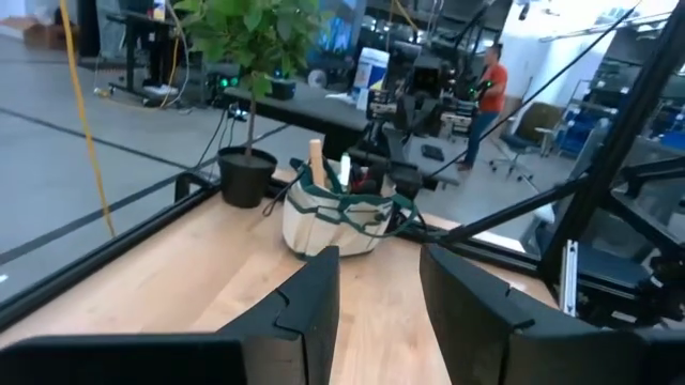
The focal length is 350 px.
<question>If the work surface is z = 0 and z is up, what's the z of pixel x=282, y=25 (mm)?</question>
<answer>348</answer>
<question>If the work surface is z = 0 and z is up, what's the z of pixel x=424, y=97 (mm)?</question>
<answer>298</answer>
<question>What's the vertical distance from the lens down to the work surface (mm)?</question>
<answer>347</answer>
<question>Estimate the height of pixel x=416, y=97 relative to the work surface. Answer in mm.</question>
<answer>294</answer>
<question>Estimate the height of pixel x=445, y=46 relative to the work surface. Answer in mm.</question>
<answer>382</answer>
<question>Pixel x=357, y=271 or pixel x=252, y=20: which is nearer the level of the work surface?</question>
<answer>pixel x=357, y=271</answer>
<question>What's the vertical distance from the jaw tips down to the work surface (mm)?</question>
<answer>289</answer>
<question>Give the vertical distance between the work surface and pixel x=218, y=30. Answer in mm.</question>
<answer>317</answer>
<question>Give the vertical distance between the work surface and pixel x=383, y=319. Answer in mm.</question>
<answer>0</answer>
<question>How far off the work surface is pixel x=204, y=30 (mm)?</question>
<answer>312</answer>
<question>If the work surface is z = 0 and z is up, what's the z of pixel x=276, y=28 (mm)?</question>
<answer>343</answer>
